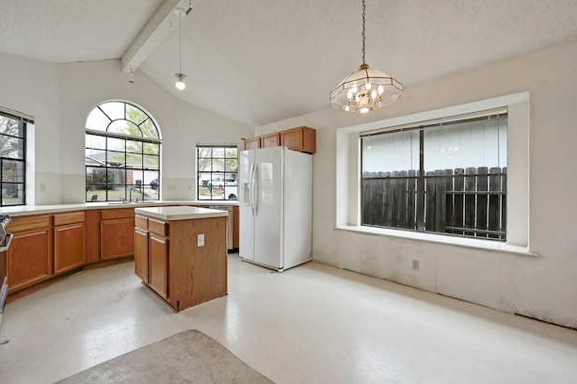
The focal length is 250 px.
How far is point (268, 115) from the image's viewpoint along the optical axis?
4.45 m

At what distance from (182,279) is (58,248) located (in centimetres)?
192

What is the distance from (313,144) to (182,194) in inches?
111

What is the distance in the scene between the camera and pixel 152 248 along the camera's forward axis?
255 cm

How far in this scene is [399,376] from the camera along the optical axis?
62.2 inches

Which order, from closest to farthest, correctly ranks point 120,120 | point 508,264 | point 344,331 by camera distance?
point 344,331 → point 508,264 → point 120,120

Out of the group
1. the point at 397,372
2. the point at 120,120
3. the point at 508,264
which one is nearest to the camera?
the point at 397,372

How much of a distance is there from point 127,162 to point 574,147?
5.81 m

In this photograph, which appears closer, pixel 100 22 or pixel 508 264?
pixel 508 264

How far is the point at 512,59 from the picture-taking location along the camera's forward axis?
2384 millimetres

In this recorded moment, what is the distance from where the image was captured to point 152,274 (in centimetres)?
258

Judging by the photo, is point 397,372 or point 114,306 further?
point 114,306

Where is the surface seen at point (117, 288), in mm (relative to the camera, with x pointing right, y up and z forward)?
(-1990, -1117, 2838)

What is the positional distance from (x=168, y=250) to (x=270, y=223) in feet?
5.09

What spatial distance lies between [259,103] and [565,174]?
376cm

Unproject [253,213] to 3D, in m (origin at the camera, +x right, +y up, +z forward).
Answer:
(-0.54, -0.32, 3.76)

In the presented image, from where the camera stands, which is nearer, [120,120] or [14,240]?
[14,240]

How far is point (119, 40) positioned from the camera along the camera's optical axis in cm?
345

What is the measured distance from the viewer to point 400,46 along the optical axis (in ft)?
8.34

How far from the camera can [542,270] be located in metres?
2.28

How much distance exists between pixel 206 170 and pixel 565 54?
5.12 m

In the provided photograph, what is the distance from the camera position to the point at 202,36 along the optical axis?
314cm

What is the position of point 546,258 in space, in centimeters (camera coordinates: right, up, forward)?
(231, -59, 226)
